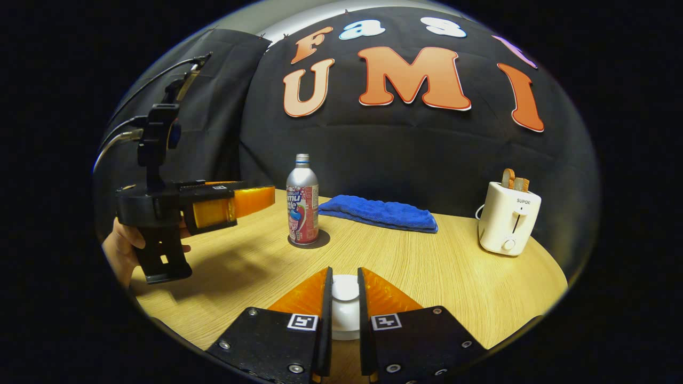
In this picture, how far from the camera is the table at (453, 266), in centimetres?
24.3 cm
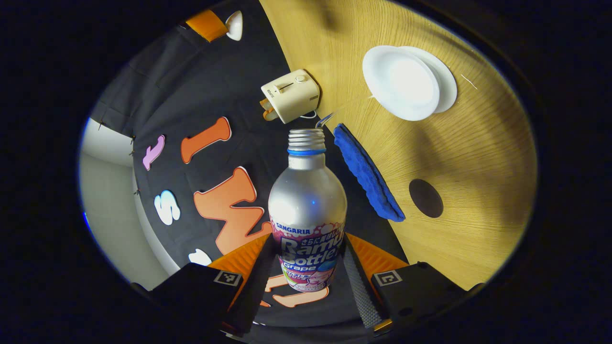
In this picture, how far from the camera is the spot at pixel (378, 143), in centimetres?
30.5 cm
